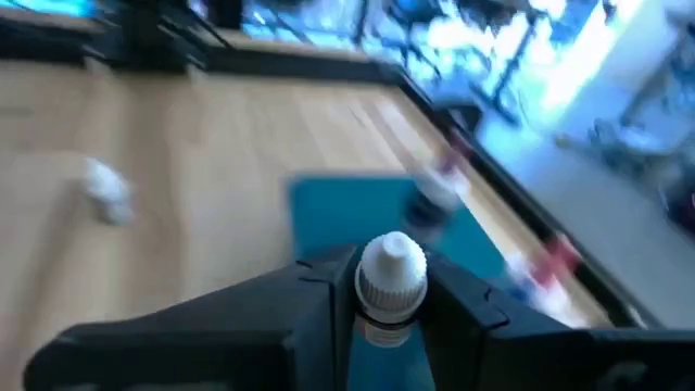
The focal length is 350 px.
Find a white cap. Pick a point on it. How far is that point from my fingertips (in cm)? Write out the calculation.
Where the fingertips would meet: at (388, 257), depth ≈ 10.9 cm
White cap: at (391, 261), depth ≈ 7.8 cm
Ahead = object depth - fingertip depth = 7.8 - 10.9 = -3.1 cm
Right of the fingertips ≈ -0.2 cm
Down from the fingertips ≈ -0.4 cm
Distance = sqrt(ahead^2 + right^2 + down^2) = sqrt((-3.1)^2 + (-0.2)^2 + (-0.4)^2) = 3.1 cm
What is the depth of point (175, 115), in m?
0.387
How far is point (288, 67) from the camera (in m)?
0.528
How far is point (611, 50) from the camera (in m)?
3.299
